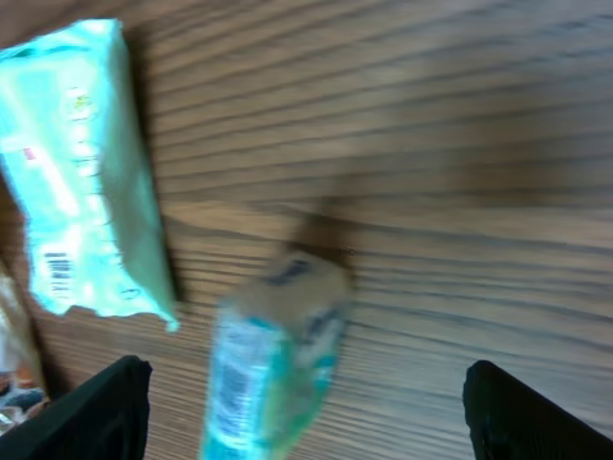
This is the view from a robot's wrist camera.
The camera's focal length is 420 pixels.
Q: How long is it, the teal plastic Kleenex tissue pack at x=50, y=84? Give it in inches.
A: About 4.6 in.
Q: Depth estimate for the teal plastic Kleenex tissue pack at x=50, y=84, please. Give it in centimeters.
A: About 15.2 cm.
